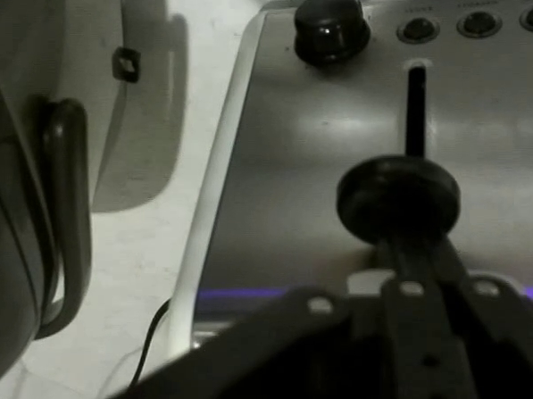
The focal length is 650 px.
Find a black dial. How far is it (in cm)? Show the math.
Location: (329, 28)
Edges: (294, 35), (365, 20)
Span in pixels = sqrt((365 - 294)^2 + (35 - 20)^2) = 73 px
Real span ≈ 2.7 cm
Distance from the camera = focal length * real span / span in pixels = 650 * 2.7 / 73 = 24.0 cm
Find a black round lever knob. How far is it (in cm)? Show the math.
Location: (398, 195)
Edges: (337, 195), (460, 209)
Span in pixels = sqrt((460 - 337)^2 + (209 - 195)^2) = 124 px
Real span ≈ 3.2 cm
Distance from the camera = focal length * real span / span in pixels = 650 * 3.2 / 124 = 16.8 cm
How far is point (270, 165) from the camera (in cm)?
22.1
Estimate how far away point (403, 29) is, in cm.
24.8
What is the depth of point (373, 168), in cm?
16.8
